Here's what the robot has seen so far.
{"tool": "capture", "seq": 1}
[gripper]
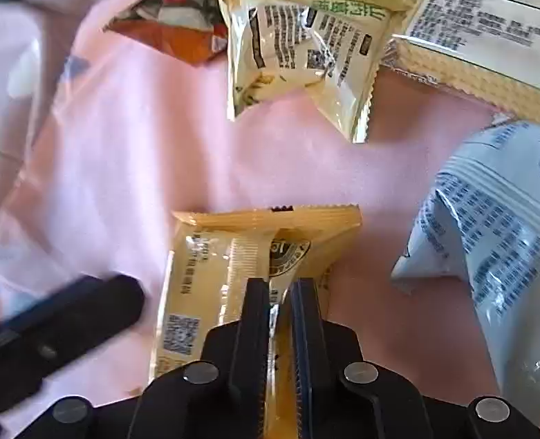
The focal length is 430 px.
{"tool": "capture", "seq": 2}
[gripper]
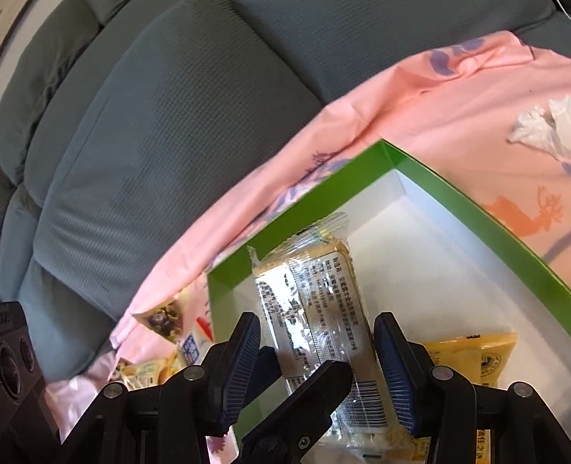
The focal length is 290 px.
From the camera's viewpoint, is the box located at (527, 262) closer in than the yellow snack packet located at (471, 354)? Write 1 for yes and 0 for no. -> 1
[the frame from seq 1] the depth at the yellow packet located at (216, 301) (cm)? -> 14.0 cm or so.
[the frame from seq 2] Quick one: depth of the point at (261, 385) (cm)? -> The camera is 12.6 cm from the point at (261, 385).
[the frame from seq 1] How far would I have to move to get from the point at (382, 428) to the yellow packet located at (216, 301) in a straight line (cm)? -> They're about 8.3 cm apart.
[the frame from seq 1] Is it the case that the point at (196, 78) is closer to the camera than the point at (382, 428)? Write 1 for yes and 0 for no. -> 0
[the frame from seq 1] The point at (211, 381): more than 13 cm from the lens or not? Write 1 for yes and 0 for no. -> 0
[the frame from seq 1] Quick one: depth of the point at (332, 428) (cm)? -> Depth: 7.2 cm.
